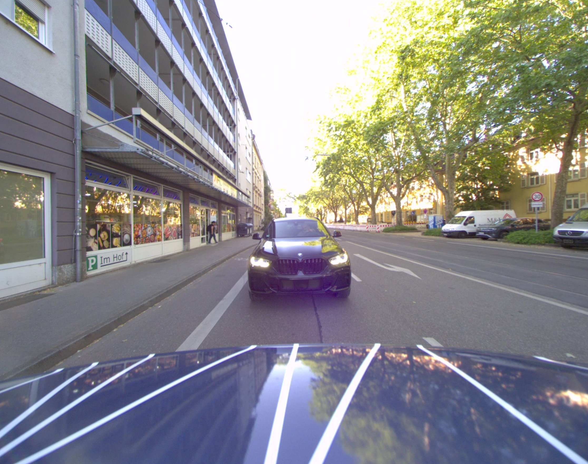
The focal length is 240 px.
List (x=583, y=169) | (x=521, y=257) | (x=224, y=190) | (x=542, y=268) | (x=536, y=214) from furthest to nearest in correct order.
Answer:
1. (x=536, y=214)
2. (x=583, y=169)
3. (x=224, y=190)
4. (x=521, y=257)
5. (x=542, y=268)

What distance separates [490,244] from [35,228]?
21.9m

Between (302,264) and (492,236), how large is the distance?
1916 cm

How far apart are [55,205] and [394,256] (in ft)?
37.4

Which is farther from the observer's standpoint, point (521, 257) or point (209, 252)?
point (209, 252)

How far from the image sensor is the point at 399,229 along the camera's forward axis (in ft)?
109

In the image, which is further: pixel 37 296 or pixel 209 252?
pixel 209 252

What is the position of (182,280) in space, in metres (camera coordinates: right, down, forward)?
(-3.11, 1.35, 6.83)

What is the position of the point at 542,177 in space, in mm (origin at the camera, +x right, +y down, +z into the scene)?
(27062, -5977, 25662)

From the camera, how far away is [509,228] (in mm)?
16891

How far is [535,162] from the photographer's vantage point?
26.3m

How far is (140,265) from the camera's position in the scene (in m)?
8.45

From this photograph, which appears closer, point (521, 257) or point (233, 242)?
point (521, 257)

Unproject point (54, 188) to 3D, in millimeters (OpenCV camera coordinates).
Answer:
(-5143, -947, 5195)

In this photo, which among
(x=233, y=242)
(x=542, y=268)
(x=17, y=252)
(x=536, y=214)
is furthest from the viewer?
(x=536, y=214)

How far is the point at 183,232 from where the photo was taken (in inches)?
468

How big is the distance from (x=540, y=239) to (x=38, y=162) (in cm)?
2139

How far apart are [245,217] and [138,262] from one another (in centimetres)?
2110

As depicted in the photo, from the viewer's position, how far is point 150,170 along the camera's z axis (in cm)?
723

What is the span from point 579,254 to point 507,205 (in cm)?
2336

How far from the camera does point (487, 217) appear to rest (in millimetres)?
19869

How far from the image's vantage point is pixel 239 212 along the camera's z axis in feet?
82.4

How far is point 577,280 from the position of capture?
20.0 ft
